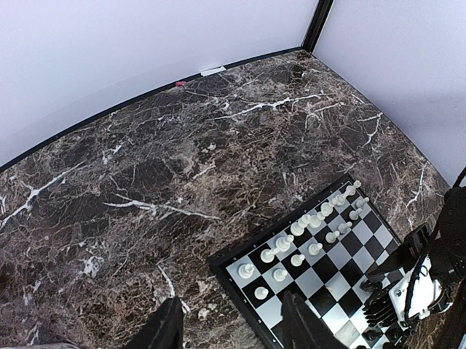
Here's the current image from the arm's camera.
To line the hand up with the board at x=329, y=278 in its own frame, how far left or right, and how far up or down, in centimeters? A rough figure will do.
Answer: 14 to the right, 16 down
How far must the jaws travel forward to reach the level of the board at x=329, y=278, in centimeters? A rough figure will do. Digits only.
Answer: 16
